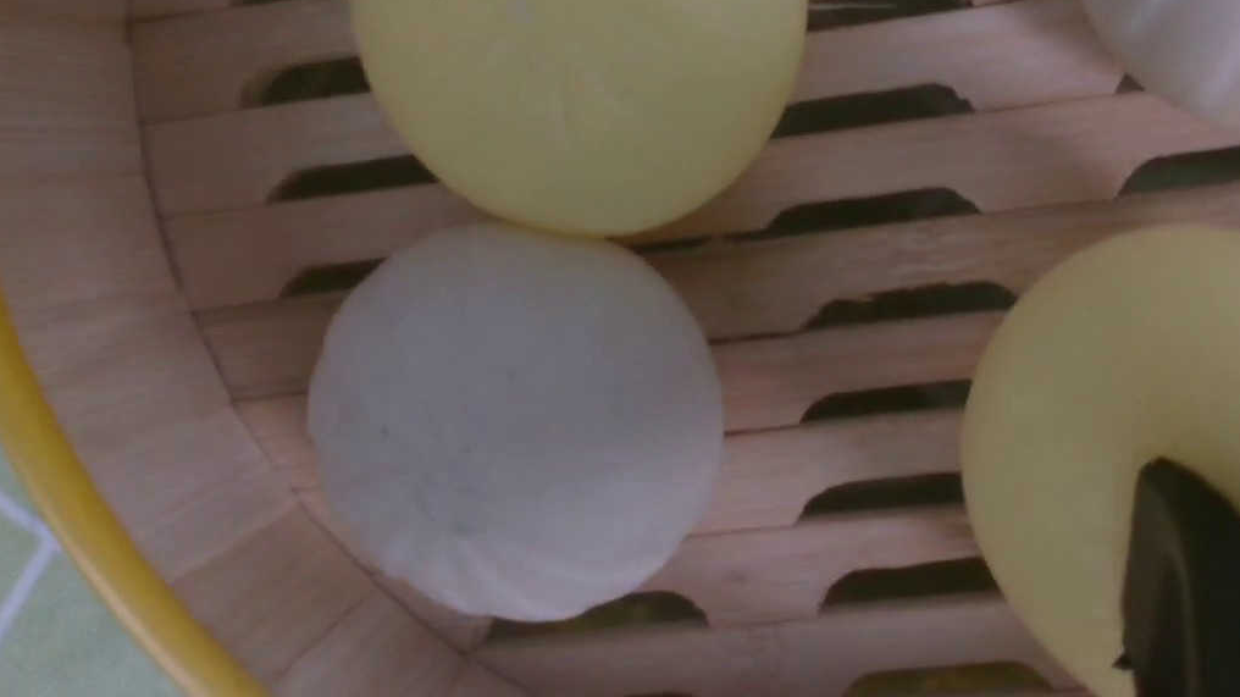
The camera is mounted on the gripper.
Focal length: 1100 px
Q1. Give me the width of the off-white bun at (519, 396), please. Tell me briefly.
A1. Just about 0.050 m.

